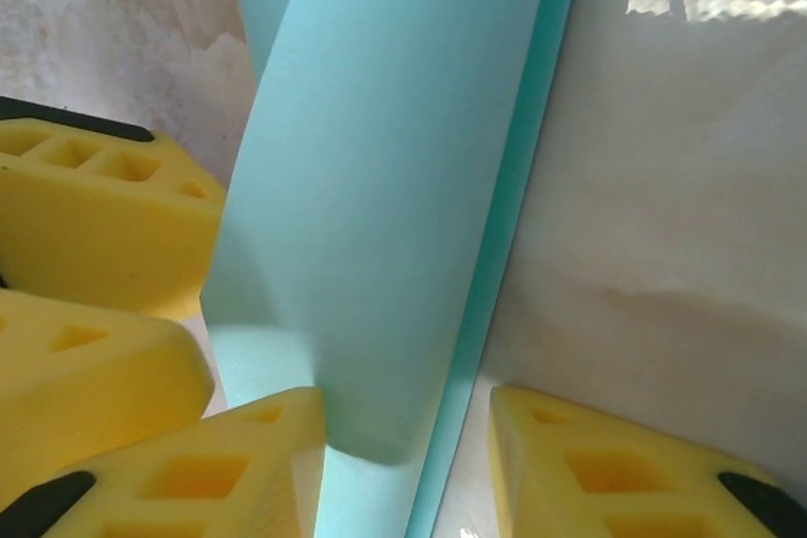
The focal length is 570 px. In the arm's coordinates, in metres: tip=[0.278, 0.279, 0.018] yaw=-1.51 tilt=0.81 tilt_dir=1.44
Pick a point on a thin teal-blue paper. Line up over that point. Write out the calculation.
Thin teal-blue paper: at (380, 409)
Spot straight below the gripper: (411, 411)
Gap right in the picture: about -0.005 m
Gap up in the picture: about -0.001 m
Picture right, in the arm's axes = (cos(yaw), sin(yaw)) = (cos(-1.51), sin(-1.51)) = (0.061, -0.998)
Picture up, in the arm's axes = (-sin(yaw), cos(yaw)) = (0.998, 0.061)
Move = gap right * picture right + gap up * picture up = -0.005 * (0.061, -0.998) + (-0.001) * (0.998, 0.061) = (-0.001, 0.005) m
Goal = tip + move = (0.278, 0.279) + (-0.001, 0.005) = (0.277, 0.284) m
Distance to move = sqrt((-0.001)^2 + 0.005^2) = 0.005 m
Lined up to begin with (within 0.02 m)? 0.005 < 0.02, so yes
